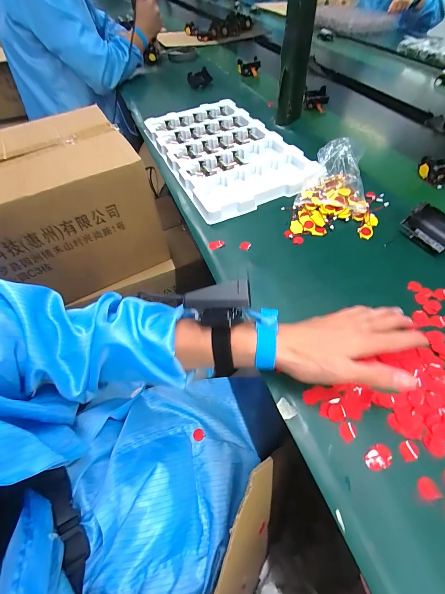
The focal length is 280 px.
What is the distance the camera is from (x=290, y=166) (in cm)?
55.3

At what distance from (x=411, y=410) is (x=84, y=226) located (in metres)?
0.595

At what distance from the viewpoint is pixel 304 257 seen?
419 mm

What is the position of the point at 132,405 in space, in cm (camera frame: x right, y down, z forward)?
(-12.5, 15.0, 40.1)

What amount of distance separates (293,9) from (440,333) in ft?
1.819

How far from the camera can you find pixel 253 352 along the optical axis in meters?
0.285

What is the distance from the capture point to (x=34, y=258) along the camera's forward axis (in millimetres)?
553

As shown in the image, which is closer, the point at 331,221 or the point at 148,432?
the point at 148,432

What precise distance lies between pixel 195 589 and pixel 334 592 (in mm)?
376

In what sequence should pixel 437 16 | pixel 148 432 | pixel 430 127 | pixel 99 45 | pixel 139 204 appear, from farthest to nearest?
1. pixel 437 16
2. pixel 99 45
3. pixel 430 127
4. pixel 139 204
5. pixel 148 432

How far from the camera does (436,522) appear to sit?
0.233 meters

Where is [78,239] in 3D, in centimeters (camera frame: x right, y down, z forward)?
(-28.5, -11.5, 57.1)

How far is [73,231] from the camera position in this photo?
55.6 centimetres

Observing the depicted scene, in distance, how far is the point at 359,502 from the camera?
0.803ft

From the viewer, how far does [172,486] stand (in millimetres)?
326

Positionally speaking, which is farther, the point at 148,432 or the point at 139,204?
the point at 139,204

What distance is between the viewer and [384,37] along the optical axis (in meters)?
1.150

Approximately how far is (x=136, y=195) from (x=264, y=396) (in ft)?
1.455

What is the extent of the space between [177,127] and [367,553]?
31.26 inches

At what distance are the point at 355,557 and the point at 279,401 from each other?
0.130 m

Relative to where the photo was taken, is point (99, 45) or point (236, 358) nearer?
point (236, 358)

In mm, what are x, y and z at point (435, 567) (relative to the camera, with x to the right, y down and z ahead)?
(167, 210, 218)

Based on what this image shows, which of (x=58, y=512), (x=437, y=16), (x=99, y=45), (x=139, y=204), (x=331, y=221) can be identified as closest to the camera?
(x=58, y=512)
